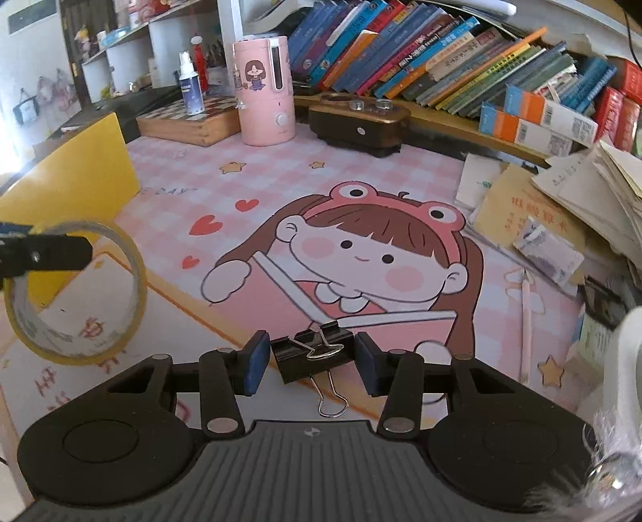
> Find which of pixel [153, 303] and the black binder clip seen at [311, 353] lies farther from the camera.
pixel [153, 303]
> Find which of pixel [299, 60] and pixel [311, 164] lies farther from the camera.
pixel [299, 60]
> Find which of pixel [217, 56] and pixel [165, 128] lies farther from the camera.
pixel [217, 56]
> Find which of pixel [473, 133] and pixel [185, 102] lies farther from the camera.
pixel [185, 102]
